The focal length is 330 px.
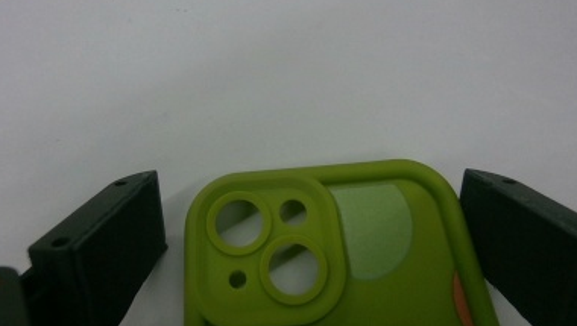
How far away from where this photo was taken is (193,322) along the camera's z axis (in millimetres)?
81

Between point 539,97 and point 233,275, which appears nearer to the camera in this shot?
point 233,275

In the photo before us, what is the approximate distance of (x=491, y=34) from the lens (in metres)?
0.14

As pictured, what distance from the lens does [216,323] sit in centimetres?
7.9

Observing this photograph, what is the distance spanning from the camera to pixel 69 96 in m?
0.12

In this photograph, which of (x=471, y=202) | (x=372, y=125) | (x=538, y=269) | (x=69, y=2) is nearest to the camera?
(x=538, y=269)

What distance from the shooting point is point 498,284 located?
7.6 centimetres

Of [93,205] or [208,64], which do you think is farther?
[208,64]

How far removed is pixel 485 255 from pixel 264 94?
0.278 feet

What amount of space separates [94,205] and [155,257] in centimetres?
2.1

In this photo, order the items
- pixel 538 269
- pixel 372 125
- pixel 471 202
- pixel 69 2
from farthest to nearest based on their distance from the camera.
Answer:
pixel 69 2 > pixel 372 125 > pixel 471 202 > pixel 538 269

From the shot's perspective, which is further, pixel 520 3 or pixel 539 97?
pixel 520 3

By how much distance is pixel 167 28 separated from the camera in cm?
13.4

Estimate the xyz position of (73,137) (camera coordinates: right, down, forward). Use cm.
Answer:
(-7.5, -0.9, 11.2)

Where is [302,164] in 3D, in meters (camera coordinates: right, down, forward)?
(0.005, 0.000, 0.111)

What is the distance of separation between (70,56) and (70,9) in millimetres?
27

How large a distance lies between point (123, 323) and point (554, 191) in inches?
5.43

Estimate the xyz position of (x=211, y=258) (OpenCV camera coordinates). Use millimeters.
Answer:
(-20, 25, 87)

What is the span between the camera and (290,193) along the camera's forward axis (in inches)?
3.72

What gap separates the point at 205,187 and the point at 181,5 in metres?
0.09

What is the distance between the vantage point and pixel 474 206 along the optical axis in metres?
0.08

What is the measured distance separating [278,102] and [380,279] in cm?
6.9

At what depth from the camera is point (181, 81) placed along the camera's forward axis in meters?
0.12
